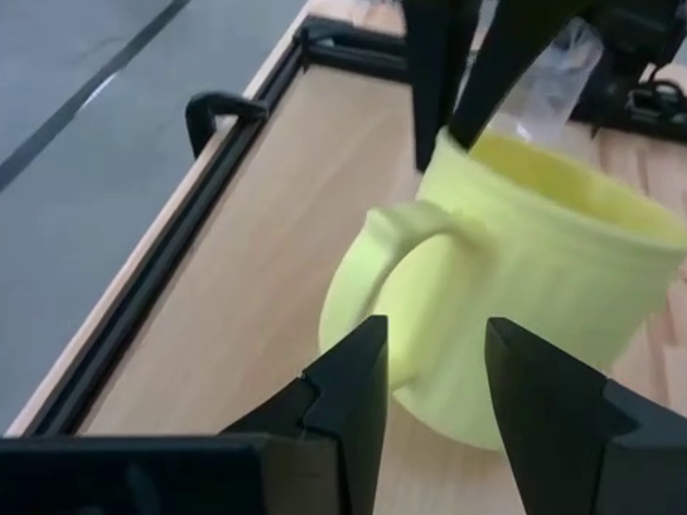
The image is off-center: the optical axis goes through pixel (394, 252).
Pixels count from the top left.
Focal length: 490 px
<question>Please report the offset of the yellow mug from the fingertips as a signed x, y, z triple in millimetres along the camera axes x right, y up, z backward.</question>
<answer>(24, 22, -13)</answer>
<question>What translation vector, in millimetres, points from the camera to the handle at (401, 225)? Axes: x right, y up, z backward.</question>
<answer>(2, 6, -113)</answer>
